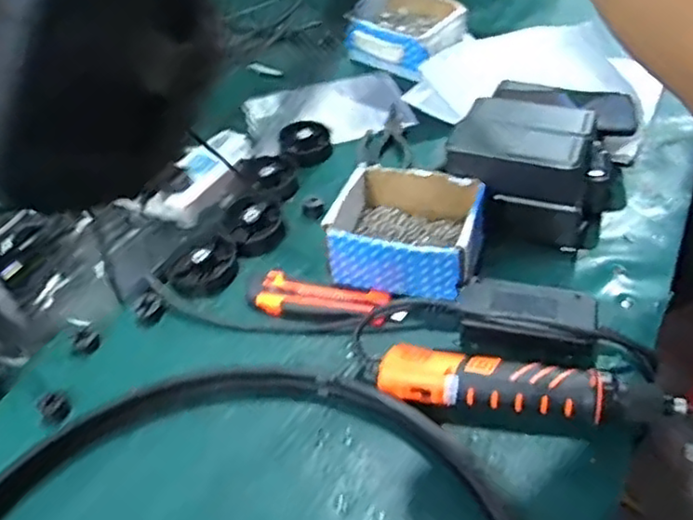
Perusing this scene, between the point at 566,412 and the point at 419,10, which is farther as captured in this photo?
the point at 419,10

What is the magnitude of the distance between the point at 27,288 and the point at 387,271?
0.35 meters

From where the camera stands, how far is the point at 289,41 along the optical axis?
981mm

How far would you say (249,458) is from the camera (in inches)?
21.80

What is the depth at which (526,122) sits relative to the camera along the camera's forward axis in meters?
0.66

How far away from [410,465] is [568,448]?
126 mm

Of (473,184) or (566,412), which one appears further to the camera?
(473,184)

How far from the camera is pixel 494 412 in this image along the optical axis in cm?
53.9

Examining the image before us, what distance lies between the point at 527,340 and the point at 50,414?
0.41 metres

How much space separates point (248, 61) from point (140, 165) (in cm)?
77.0

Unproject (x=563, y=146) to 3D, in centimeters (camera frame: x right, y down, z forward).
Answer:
(20.5, -10.8, 62.1)

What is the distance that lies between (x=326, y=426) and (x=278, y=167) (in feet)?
1.06

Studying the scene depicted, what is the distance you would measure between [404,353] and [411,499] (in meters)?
0.11

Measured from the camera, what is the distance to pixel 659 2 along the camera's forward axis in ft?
1.12

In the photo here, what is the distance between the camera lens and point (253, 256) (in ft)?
2.31

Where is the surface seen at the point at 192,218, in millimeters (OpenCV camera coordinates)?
(-162, -45, 726)

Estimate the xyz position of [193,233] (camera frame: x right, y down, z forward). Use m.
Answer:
(-0.159, -0.029, 0.719)

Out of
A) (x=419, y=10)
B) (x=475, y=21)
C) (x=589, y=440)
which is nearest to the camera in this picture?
(x=589, y=440)

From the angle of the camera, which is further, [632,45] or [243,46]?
[243,46]

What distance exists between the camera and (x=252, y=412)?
581 mm

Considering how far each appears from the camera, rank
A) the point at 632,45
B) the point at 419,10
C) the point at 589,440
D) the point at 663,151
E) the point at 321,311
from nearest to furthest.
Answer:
the point at 632,45
the point at 589,440
the point at 321,311
the point at 663,151
the point at 419,10

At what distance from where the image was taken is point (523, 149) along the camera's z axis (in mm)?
636

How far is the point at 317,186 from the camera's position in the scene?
77.2 centimetres
